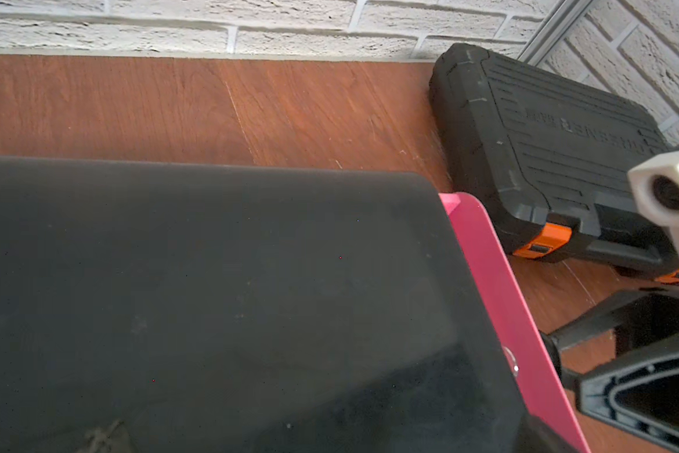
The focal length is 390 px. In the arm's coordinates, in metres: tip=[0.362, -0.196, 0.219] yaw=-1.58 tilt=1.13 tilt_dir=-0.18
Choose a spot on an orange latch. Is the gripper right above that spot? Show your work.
Orange latch: pixel (553, 235)
Where the gripper would land: (303, 442)
Offset right in the image ≈ 0.298 m
Offset up in the image ≈ 0.199 m
Image right, in the arm's axes = (cos(yaw), sin(yaw)) = (cos(-1.58), sin(-1.58)) = (-0.009, -1.000)
Image up, in the arm's axes = (-sin(yaw), cos(yaw)) = (1.000, -0.009)
Move = offset right · image right + offset up · image up = 0.298 · (-0.009, -1.000) + 0.199 · (1.000, -0.009) = (0.196, -0.300) m
Goal = tip + move = (0.362, -0.196) + (0.196, -0.300) = (0.558, -0.496) m
Distance to move = √(0.196² + (-0.300)²) = 0.358 m
Lined up (within 0.02 m)? 0.358 ≥ 0.02, so no
